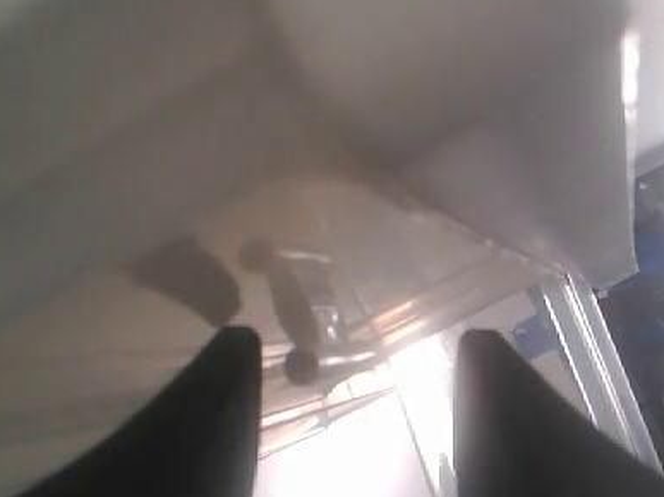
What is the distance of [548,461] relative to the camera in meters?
0.08

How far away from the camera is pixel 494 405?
3.95 inches

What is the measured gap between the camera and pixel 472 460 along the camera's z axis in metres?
0.11

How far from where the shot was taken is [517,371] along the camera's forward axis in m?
0.10

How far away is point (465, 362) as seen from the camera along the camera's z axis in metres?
0.12

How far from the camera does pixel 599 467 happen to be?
8.1 cm

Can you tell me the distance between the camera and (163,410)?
9.2cm

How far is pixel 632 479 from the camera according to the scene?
0.258ft
